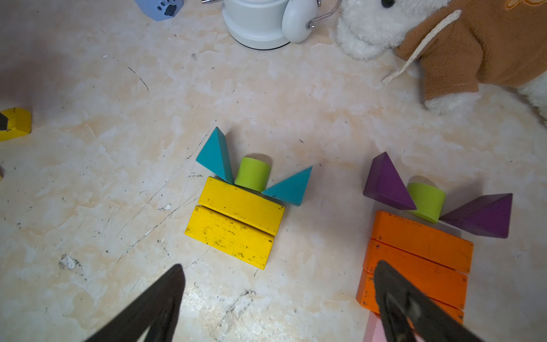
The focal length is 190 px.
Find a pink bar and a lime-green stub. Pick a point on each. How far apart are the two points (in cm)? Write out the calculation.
Pink bar: pixel (373, 328), depth ≈ 17.8 cm
Lime-green stub: pixel (252, 173), depth ≈ 20.7 cm
Offset across the image ≈ 17.7 cm
Depth offset = 20.7 − 17.8 = 2.9 cm
Total distance = √(offset across the image² + depth offset²) = √(17.7² + 2.9²) = 17.9 cm
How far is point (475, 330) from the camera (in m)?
0.183
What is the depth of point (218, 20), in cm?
26.9
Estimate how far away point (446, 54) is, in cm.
19.7
